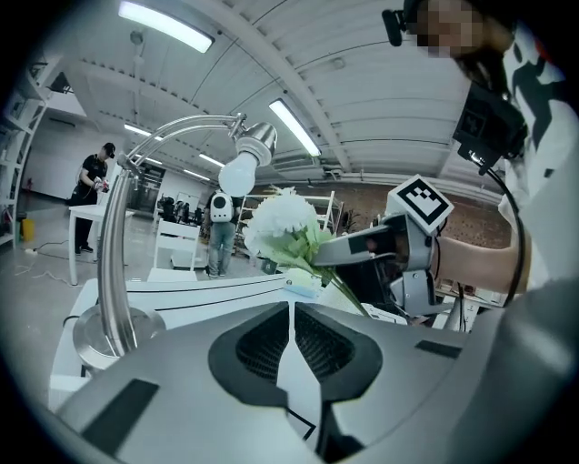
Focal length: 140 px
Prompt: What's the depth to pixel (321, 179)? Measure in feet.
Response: Roughly 10.8 feet.

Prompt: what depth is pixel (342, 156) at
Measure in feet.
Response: It's roughly 8.0 feet from the lens.

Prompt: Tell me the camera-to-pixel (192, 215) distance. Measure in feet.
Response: About 16.7 feet.

